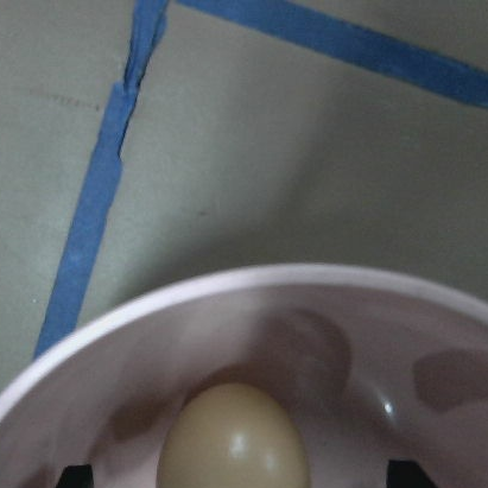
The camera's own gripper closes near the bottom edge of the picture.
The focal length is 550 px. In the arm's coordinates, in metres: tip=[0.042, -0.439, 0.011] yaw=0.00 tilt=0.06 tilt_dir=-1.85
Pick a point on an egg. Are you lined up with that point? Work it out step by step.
Egg: at (234, 477)
Spot straight below the gripper: (237, 484)
Error right in the picture ≈ -0.001 m
Error up in the picture ≈ 0.012 m
Picture right, in the arm's axes = (cos(yaw), sin(yaw)) = (cos(0.00), sin(0.00)) = (1.000, 0.000)
Picture up, in the arm's axes = (-sin(yaw), cos(yaw)) = (0.000, 1.000)
Move = error right × picture right + error up × picture up = -0.001 × (1.000, 0.000) + 0.012 × (0.000, 1.000) = (-0.001, 0.012) m
Target = tip + move = (0.042, -0.439) + (-0.001, 0.012) = (0.041, -0.427) m
Length of the move = √((-0.001)² + 0.012²) = 0.012 m
Lined up (within 0.02 m)? 0.012 < 0.02, so yes
